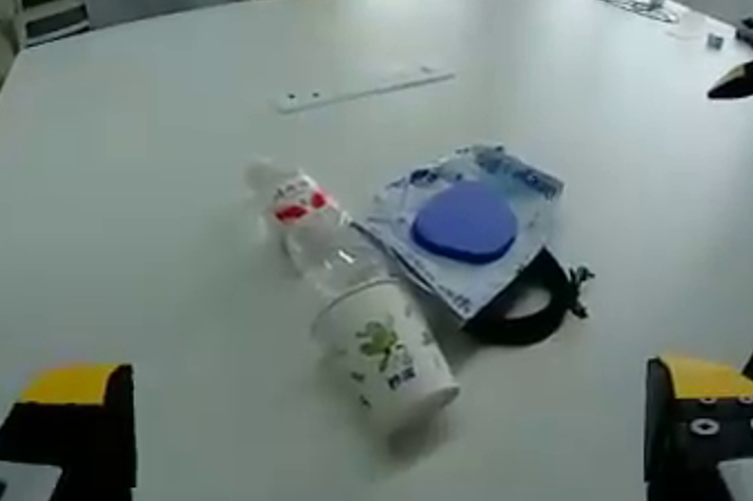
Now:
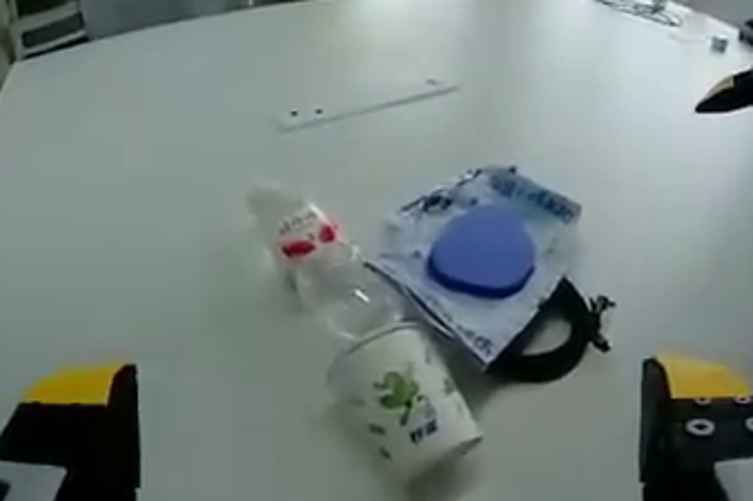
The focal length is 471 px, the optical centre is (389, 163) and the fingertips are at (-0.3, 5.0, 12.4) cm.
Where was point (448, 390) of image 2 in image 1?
[426, 342]
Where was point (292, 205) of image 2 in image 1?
[286, 176]
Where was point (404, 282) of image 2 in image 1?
[388, 242]
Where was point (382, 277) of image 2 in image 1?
[367, 237]
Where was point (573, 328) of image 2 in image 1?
[553, 296]
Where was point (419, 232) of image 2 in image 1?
[406, 201]
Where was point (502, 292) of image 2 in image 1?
[483, 258]
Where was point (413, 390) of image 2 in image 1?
[392, 339]
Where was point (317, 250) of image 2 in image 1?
[308, 215]
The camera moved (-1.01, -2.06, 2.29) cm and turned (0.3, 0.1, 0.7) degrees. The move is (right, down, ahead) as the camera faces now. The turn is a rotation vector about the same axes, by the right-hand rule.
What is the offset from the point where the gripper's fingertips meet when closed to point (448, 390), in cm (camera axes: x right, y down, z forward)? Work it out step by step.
Match in image 1: (426, 342)
Lens distortion: too large to triangulate
Depth by eye ≈ 24.2 cm
Right of the camera ≈ 3.4 cm
Down from the camera ≈ 12.8 cm
Offset = (right, down, depth) - fingertips = (3.4, 12.8, 24.2) - (-0.3, 5.0, 12.4) = (3.7, 7.8, 11.8) cm
Between the fingers? no
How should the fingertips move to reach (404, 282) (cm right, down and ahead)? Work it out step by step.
Match in image 1: (388, 242)
Lens distortion: too large to triangulate
Depth by eye ≈ 28.8 cm
Right of the camera ≈ 0.9 cm
Down from the camera ≈ 7.5 cm
Offset = (right, down, depth) - fingertips = (0.9, 7.5, 28.8) - (-0.3, 5.0, 12.4) = (1.2, 2.5, 16.4) cm
Between the fingers? no
